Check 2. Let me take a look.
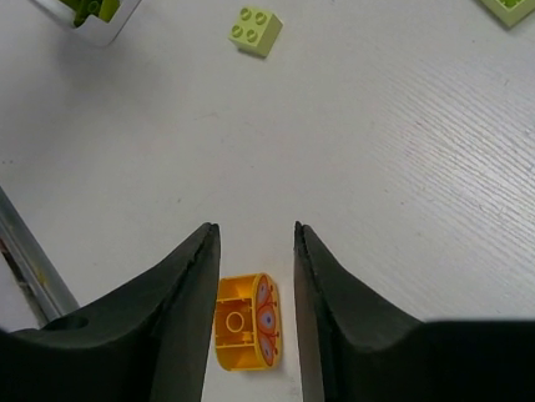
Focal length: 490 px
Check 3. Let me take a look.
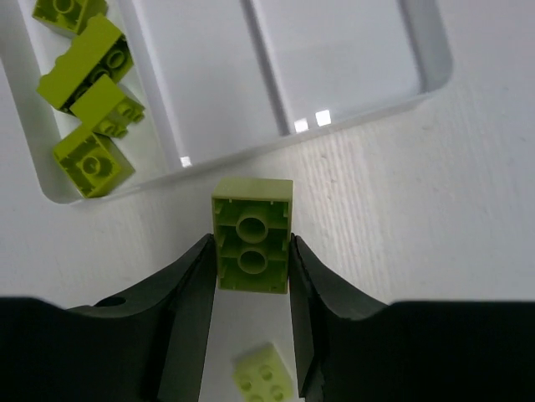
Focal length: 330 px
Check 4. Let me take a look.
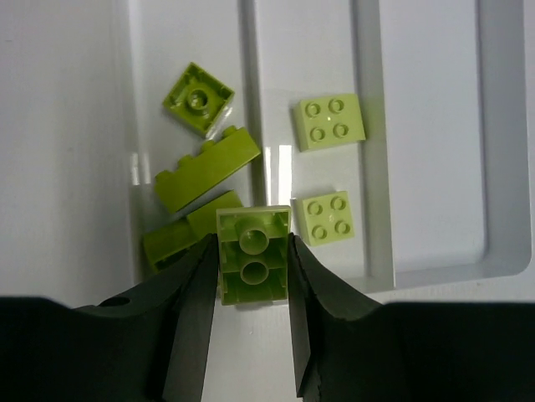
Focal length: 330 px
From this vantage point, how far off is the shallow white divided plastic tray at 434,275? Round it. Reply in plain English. The camera is 25 cm from the shallow white divided plastic tray at 434,275.
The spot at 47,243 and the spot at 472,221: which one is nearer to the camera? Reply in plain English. I'd say the spot at 47,243.
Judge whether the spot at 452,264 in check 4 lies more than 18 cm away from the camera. Yes
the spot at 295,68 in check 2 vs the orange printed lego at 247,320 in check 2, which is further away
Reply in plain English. The more distant is the spot at 295,68 in check 2.
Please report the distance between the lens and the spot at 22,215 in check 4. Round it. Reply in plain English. The spot at 22,215 in check 4 sits about 20 cm away.
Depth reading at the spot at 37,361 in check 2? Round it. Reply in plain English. Maybe 4 cm.
